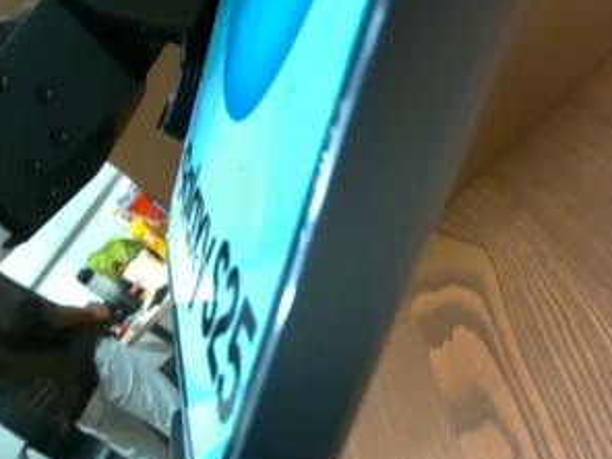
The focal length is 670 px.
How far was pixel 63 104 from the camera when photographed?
203 mm

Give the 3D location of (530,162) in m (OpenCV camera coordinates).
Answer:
(0.237, -0.071, 0.782)

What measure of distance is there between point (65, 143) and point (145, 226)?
2250mm

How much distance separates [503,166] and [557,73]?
113 millimetres

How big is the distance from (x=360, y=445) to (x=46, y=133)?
1.846ft

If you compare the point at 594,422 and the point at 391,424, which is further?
the point at 391,424

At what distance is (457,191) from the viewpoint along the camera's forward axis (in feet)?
2.854

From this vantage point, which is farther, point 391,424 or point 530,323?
point 391,424

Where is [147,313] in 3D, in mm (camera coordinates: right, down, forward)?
(-539, 283, 2223)

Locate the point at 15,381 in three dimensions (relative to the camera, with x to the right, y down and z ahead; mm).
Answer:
(-838, 437, 1810)

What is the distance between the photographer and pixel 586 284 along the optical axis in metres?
0.597

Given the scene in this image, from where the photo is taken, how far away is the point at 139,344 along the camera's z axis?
244.5 centimetres

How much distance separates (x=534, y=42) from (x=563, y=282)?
304mm

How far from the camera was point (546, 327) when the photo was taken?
0.599 meters

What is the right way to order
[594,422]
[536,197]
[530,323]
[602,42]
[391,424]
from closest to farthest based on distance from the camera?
[594,422], [530,323], [391,424], [536,197], [602,42]

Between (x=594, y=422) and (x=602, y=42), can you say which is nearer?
(x=594, y=422)

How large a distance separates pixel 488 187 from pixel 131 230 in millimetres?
1858

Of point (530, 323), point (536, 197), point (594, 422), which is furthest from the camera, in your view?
point (536, 197)

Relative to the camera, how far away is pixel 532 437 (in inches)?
21.03

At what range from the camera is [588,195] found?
2.203 feet

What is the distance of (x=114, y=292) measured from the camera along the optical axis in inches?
92.97

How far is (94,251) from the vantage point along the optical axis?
2.567m

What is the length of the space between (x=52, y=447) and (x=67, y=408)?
60.9 centimetres
